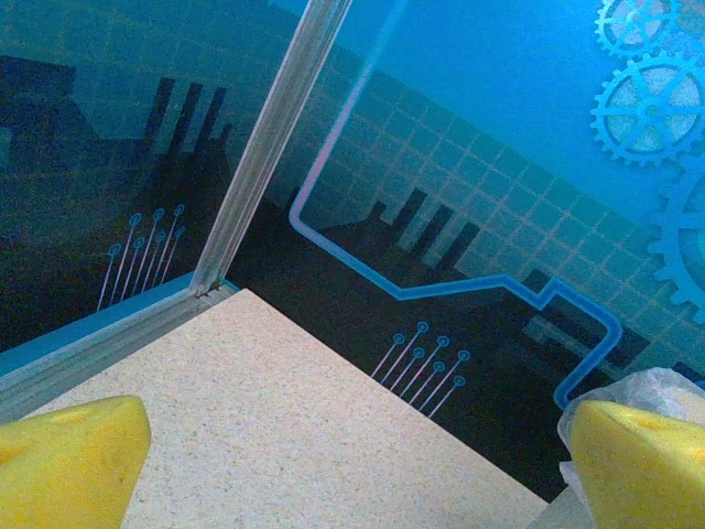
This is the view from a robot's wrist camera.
depth of point (201, 301) (cm):
66.5
est. distance point (509, 352) to point (32, 155) (cm):
59.6
direct distance point (201, 301)–point (651, 379) (cm):
57.7
point (521, 367) depth value (cm):
61.6
point (165, 151) vs point (509, 352) closest:
point (165, 151)
